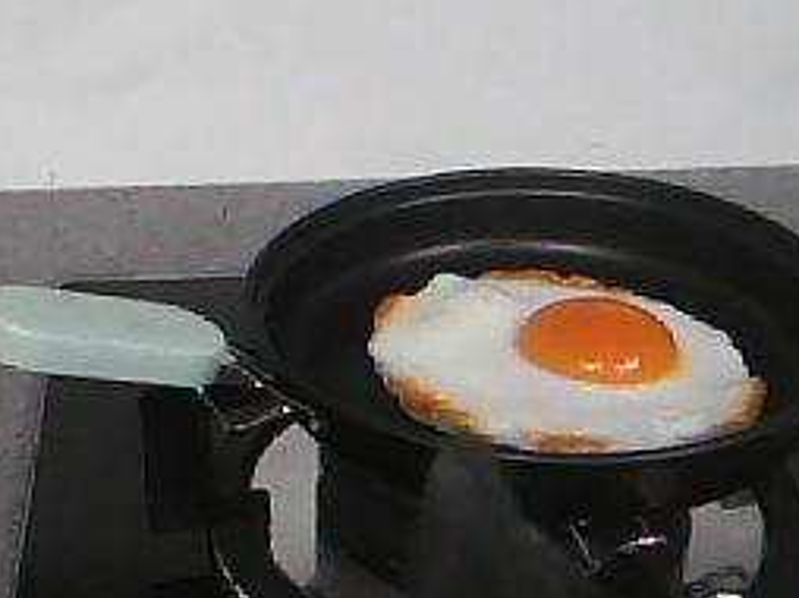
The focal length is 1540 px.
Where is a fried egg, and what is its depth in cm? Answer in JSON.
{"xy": [567, 363], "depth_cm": 42.2}
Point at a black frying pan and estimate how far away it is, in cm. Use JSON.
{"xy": [441, 243], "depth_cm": 49.7}
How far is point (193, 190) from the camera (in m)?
0.719
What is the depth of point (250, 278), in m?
0.446
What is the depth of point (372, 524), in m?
0.440
